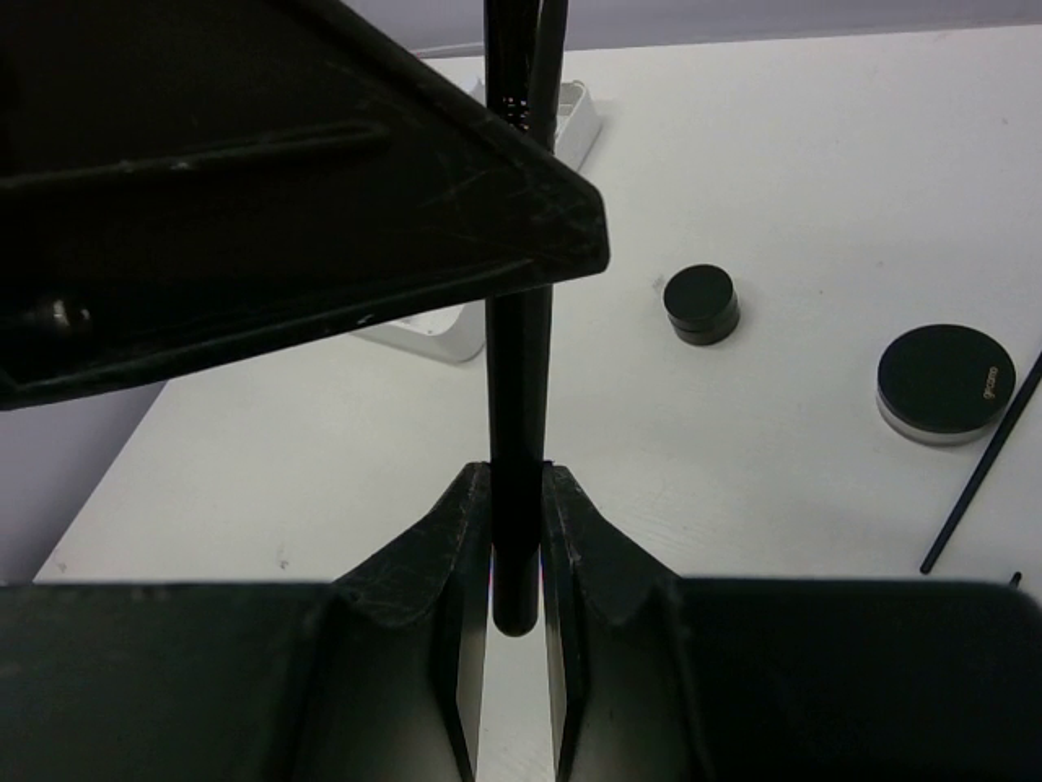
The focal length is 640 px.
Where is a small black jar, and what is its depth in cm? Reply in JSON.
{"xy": [700, 305], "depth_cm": 40.9}
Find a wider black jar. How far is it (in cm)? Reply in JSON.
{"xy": [945, 383], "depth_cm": 33.1}
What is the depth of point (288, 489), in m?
0.524
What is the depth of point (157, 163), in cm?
8.0
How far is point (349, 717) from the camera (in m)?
0.044
